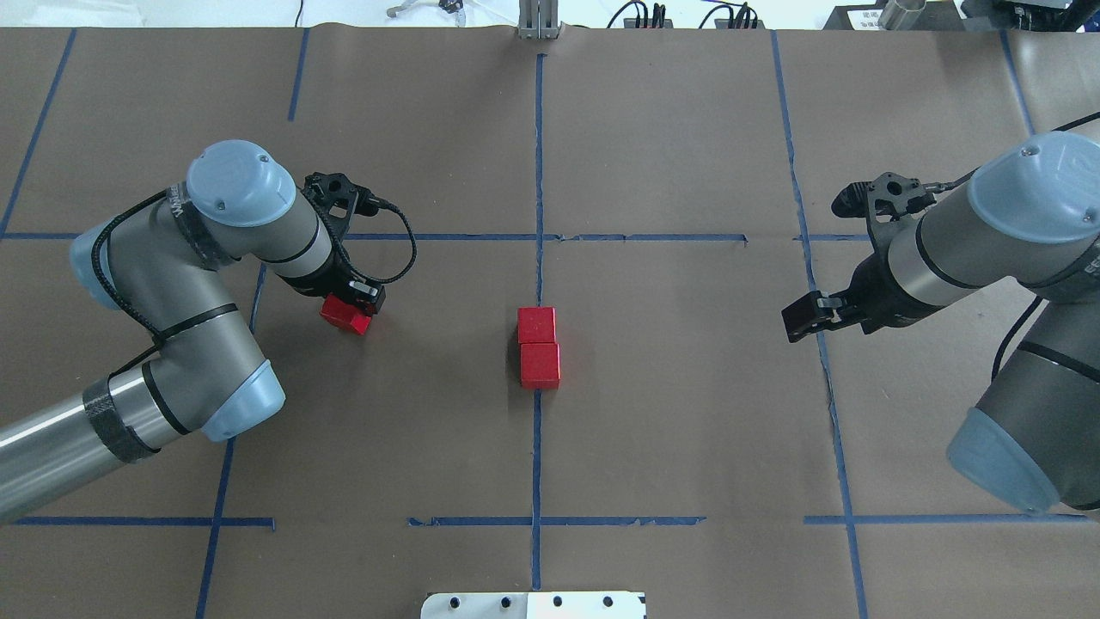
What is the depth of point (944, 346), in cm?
84.2
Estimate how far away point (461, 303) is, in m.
0.86
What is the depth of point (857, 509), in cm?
76.3
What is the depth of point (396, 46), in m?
1.02
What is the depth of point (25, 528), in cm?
74.2
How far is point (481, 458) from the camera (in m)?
0.78
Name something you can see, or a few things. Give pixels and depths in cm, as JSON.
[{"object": "red block", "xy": [535, 323], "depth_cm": 79.4}, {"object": "red block from side", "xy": [540, 362], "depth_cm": 77.9}, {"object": "aluminium frame post", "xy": [538, 19], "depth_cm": 99.2}, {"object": "metal cup", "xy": [896, 15], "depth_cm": 107.8}]
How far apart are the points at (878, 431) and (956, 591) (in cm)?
20.2
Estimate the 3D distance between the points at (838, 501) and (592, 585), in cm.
33.0
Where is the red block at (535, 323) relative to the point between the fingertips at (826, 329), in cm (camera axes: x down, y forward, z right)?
-0.4, 10.3, -33.7
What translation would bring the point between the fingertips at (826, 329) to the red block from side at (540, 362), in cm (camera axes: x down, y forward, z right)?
4.5, 8.8, -33.1
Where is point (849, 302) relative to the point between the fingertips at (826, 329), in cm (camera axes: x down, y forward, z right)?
-3.0, -10.8, -2.6
